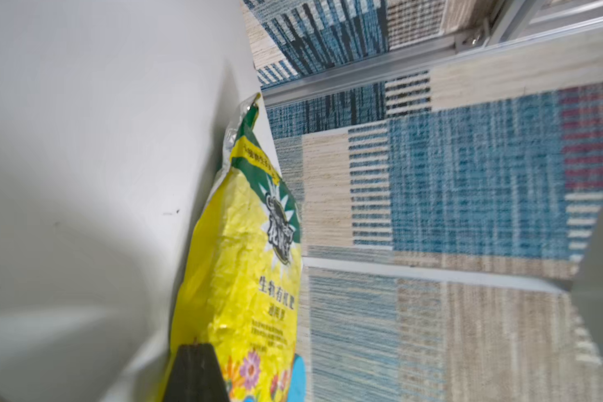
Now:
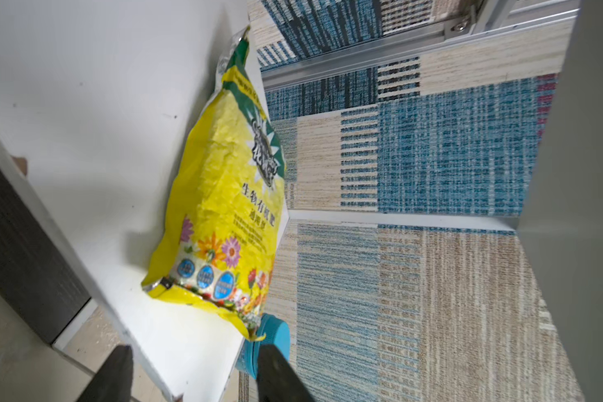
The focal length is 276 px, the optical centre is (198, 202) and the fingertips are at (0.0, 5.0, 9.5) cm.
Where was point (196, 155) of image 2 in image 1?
[205, 256]
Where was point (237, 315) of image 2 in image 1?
out of view
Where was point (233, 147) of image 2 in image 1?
[247, 238]
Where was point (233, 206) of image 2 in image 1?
[249, 312]
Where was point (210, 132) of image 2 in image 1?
[220, 225]
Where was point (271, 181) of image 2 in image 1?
[288, 253]
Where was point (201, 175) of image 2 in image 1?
[212, 284]
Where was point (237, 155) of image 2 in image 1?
[251, 247]
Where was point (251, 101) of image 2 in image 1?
[264, 172]
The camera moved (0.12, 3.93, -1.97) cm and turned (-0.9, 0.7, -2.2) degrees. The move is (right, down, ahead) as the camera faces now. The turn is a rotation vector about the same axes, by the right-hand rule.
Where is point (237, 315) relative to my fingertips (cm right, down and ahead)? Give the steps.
Match in image 1: out of view, so can't triangulate
Depth by eye ≈ 13.9 cm
Right of the camera ≈ 2.0 cm
Down from the camera ≈ 5.4 cm
From the fingertips = (right, down, depth) - fingertips = (2.0, 5.4, 13.9) - (0.0, 5.0, 9.5) = (2.0, 0.4, 4.4) cm
Between the fingers? no
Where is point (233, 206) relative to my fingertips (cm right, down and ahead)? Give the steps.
Match in image 1: (249, 312)
Lens distortion: small
With the camera's turn undone = (249, 312) rotated by (0.9, -0.7, 2.2) degrees = (241, 309)
Parallax in y = 309 - 206 = 103 px
Pixels from centre = 309 - 202 = 107 px
Depth = (focal length × move down - pixels from centre × move ahead) / parallax = (276 × 3.93 - 107 × (-1.97)) / 103 = (1084.68 - (-210.79)) / 103 = 1295.47 / 103 = 12.6 cm
Right of the camera = (x - centre x) × depth / focal length = (233 - 198) × 12.6 / 276 = 1.6 cm
Down from the camera = (y - centre y) × depth / focal length = (206 - 202) × 12.6 / 276 = 0.2 cm
From the fingertips = (right, down, depth) - fingertips = (1.6, 0.2, 12.6) - (0.0, 5.0, 9.5) = (1.6, -4.8, 3.1) cm
Between the fingers? no
